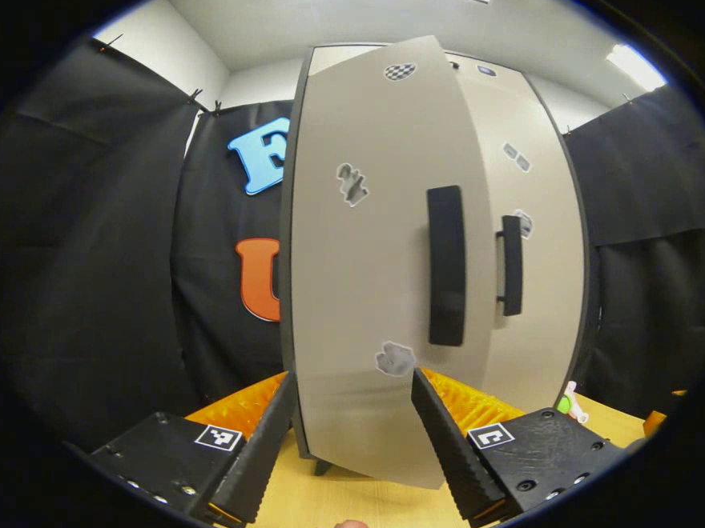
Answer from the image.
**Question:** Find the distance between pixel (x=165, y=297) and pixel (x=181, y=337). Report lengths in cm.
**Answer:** About 17.2 cm apart.

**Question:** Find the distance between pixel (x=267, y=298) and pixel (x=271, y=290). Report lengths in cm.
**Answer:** About 3.2 cm apart.

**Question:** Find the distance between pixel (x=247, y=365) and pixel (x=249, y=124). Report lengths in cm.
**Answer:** About 109.7 cm apart.

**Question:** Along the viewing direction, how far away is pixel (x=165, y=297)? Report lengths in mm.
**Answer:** Estimated at 681 mm.

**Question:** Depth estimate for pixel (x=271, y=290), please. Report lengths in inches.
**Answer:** Close to 31.9 in.

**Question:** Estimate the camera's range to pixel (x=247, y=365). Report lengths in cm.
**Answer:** That's 77.2 cm.

